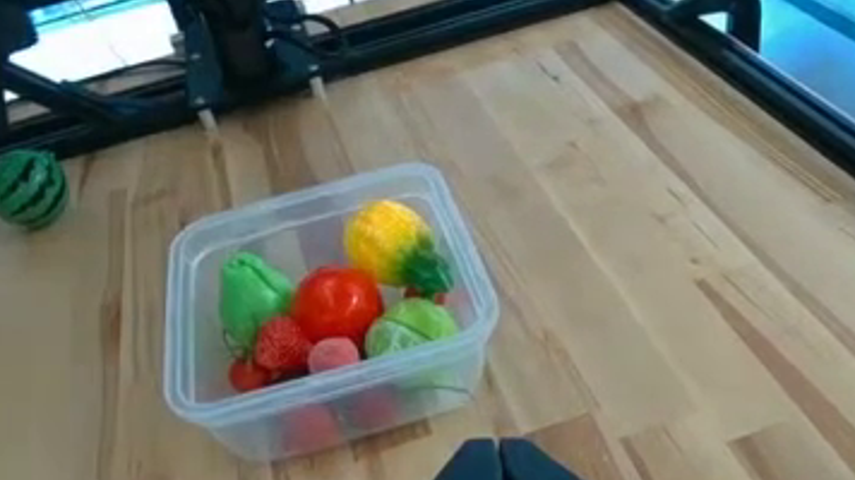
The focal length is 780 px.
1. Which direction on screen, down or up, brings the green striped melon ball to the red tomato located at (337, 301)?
down
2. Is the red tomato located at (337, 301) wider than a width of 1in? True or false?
True
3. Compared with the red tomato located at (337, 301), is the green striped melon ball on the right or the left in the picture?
left
